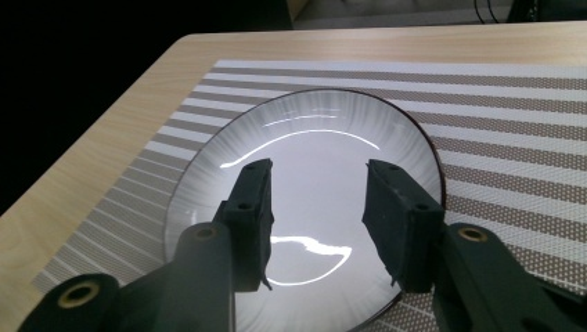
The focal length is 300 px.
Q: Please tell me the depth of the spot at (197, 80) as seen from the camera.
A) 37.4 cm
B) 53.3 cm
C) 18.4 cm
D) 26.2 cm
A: A
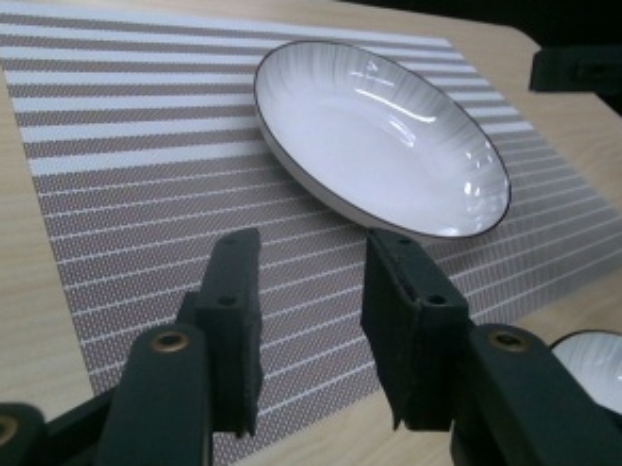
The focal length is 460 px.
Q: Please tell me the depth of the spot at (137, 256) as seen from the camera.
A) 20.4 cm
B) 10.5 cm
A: A
